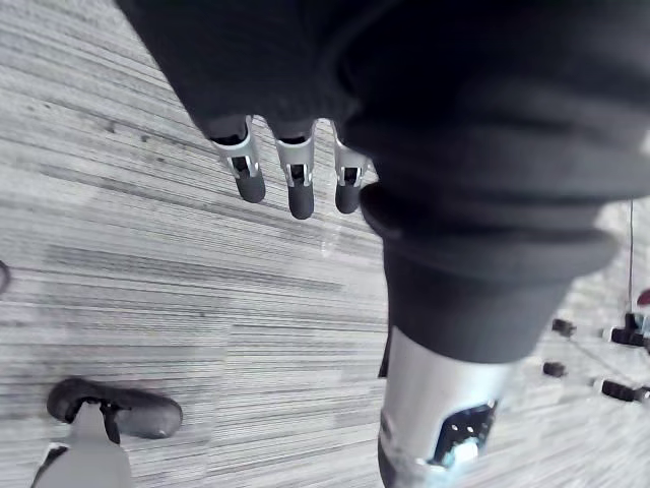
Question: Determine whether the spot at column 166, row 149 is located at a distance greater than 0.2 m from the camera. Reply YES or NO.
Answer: YES.

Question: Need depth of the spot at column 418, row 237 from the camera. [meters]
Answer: The camera is 0.070 m from the spot at column 418, row 237.

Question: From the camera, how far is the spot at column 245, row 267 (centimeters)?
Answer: Depth: 60.3 cm.

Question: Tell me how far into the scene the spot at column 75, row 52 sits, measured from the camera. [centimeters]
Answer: Estimated at 44.8 cm.

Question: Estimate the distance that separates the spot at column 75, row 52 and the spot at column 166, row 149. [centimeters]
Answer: Around 16.9 cm.

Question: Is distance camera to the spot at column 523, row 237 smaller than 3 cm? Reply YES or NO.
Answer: NO.

